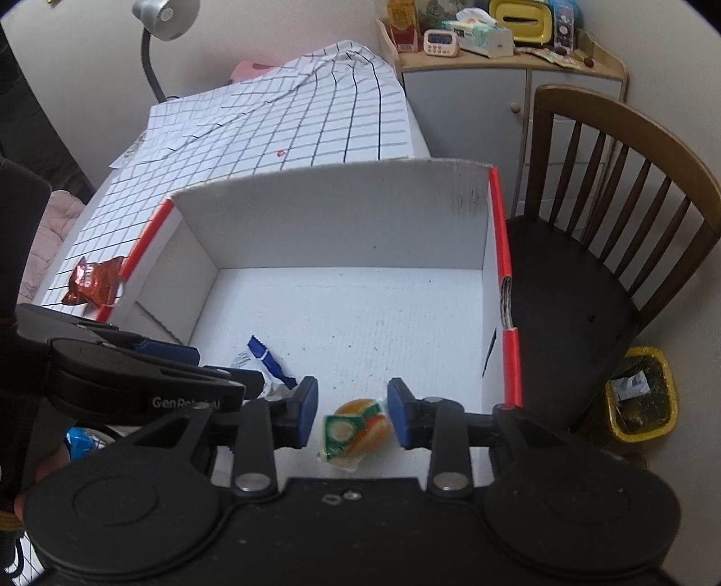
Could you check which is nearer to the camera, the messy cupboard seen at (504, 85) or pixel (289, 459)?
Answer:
Pixel (289, 459), it seems.
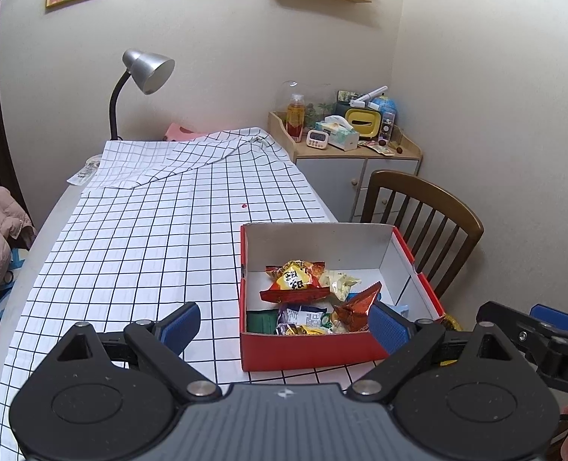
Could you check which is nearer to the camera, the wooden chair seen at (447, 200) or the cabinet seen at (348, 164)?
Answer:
The wooden chair, it seems.
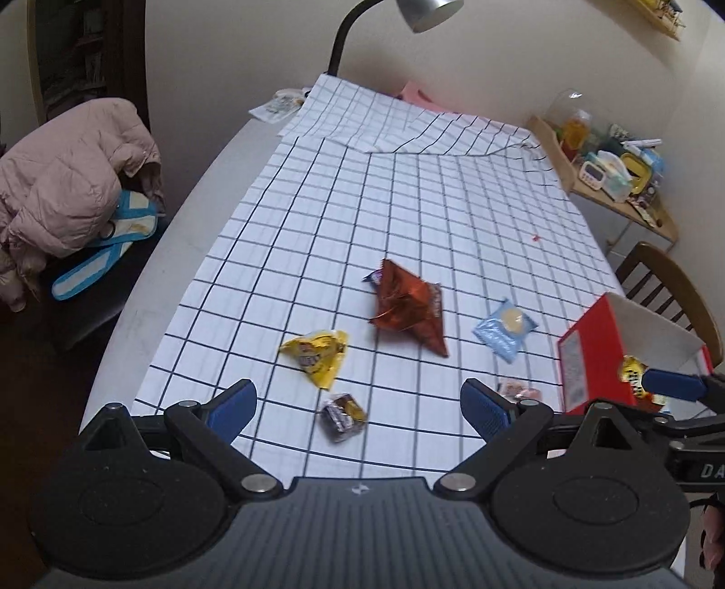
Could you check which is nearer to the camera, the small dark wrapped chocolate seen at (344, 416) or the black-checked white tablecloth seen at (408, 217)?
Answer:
The small dark wrapped chocolate, it seems.
